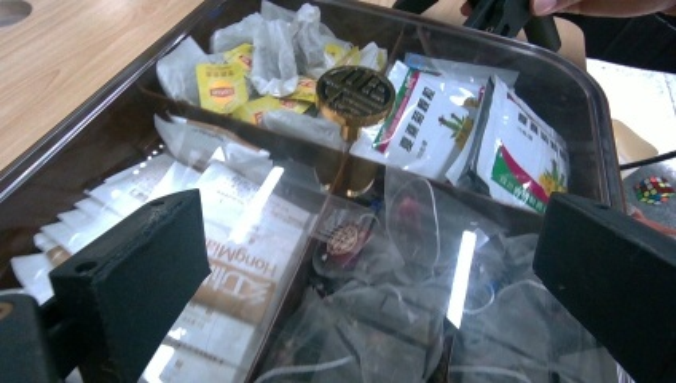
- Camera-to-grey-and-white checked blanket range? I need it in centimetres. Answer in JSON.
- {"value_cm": null}
- I want to know how far the surface at (233, 18) is from the surface at (429, 74). I need it in centimetres. Answer in JSON.
- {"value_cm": 14.4}
- Say the depth of the surface at (498, 168). I need it in centimetres. Answer in JSON.
- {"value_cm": 17.1}
- At what distance from the camera does the gold knob appear? I need it in centimetres. Answer in JSON.
- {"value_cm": 13.8}
